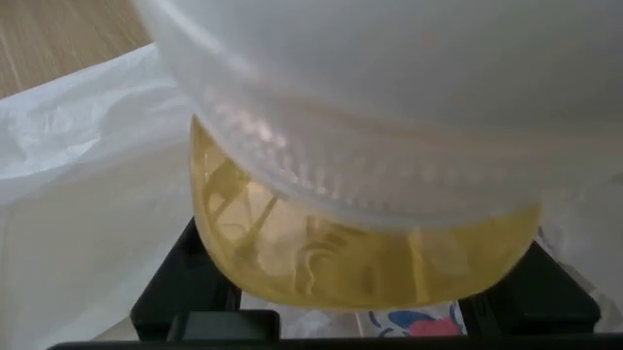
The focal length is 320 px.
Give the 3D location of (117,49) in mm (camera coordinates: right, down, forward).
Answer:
(-166, -109, 272)

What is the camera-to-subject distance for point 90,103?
24.0 cm

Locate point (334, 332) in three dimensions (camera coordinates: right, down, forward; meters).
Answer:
(0.011, 0.075, 0.150)

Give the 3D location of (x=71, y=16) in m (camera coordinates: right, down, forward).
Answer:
(-0.226, -0.151, 0.298)

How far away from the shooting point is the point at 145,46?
0.269 metres

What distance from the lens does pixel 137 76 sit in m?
0.252

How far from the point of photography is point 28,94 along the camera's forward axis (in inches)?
9.69

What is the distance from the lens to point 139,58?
0.863 ft

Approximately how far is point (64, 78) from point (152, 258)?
0.191 m

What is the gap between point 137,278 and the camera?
0.534 ft

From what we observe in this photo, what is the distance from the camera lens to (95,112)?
235 mm

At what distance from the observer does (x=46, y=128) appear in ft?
0.748

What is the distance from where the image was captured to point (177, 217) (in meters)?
0.177

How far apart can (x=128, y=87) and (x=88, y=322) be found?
6.77 inches

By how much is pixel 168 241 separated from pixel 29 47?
248mm
